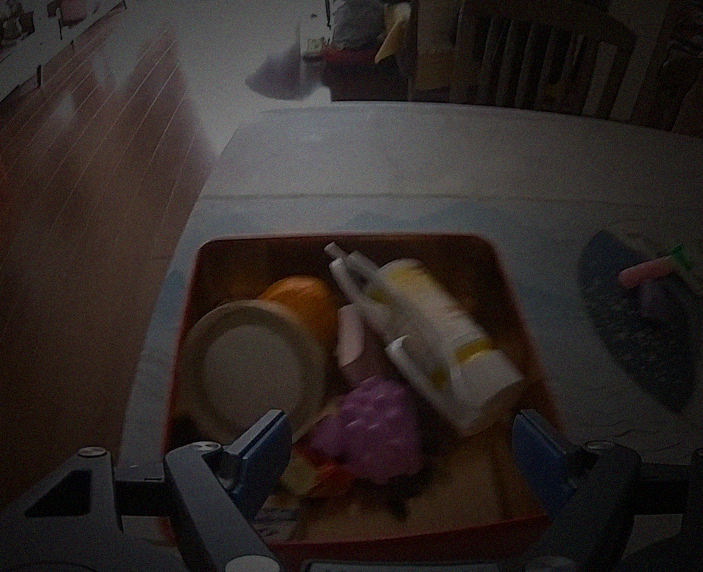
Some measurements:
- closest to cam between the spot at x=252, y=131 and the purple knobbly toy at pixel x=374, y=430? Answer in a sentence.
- The purple knobbly toy at pixel x=374, y=430 is nearer the lens.
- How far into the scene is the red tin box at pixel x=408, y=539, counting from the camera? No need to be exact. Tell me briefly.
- Somewhere near 7 in.
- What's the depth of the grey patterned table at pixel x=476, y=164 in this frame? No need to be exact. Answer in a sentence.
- It's about 19 in away.
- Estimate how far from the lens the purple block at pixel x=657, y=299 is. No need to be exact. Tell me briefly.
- Around 13 in.
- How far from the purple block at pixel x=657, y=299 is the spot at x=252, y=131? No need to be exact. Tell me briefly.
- Close to 16 in.
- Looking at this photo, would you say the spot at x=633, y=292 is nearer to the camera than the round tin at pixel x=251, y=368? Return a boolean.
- false
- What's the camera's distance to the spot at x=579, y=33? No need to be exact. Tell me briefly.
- About 41 in from the camera.
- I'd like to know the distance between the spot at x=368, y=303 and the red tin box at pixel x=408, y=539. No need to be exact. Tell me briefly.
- Straight line: 5 in.
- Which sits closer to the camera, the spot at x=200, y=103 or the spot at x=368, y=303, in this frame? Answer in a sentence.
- The nearer one is the spot at x=368, y=303.
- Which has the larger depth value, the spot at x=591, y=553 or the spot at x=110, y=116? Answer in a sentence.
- The more distant is the spot at x=110, y=116.
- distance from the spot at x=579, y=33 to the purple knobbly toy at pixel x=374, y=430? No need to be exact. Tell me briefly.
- 47 in
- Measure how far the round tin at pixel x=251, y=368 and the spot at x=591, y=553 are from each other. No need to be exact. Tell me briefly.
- Close to 8 in.
